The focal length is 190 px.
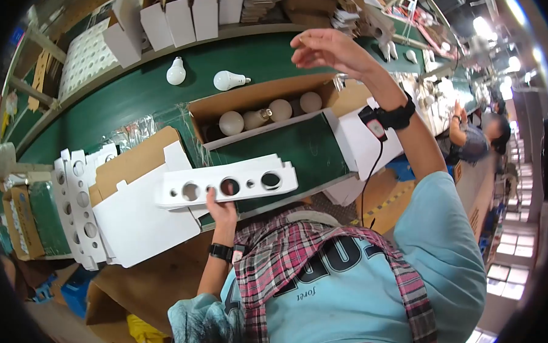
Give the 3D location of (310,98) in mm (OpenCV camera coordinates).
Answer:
(105, -207, 498)

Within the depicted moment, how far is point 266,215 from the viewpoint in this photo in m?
0.70

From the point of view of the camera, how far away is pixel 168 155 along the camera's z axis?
0.50 m

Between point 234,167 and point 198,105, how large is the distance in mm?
218

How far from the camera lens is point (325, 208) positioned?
1442 mm

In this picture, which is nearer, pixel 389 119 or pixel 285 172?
pixel 389 119

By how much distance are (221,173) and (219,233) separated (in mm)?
170

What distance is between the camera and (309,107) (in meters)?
0.51

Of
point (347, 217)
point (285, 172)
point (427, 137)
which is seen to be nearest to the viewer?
point (427, 137)

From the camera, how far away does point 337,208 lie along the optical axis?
1450 millimetres

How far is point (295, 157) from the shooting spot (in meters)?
0.62

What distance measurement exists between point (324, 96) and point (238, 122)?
25.9 cm

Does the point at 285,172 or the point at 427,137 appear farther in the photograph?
the point at 285,172

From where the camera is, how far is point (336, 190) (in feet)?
4.39

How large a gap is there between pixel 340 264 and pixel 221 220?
1.061ft

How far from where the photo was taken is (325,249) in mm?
231

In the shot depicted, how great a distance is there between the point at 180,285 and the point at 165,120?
995 millimetres

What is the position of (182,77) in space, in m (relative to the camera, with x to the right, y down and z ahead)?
(-0.293, -0.299, 0.495)

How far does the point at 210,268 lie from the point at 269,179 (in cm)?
28.5

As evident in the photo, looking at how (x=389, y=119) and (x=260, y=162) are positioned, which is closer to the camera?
(x=389, y=119)

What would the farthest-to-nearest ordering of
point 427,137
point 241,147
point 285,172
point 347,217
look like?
point 347,217 > point 241,147 > point 285,172 > point 427,137

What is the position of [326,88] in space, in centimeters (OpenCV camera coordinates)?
(15.1, -23.2, 47.7)

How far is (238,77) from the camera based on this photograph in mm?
538
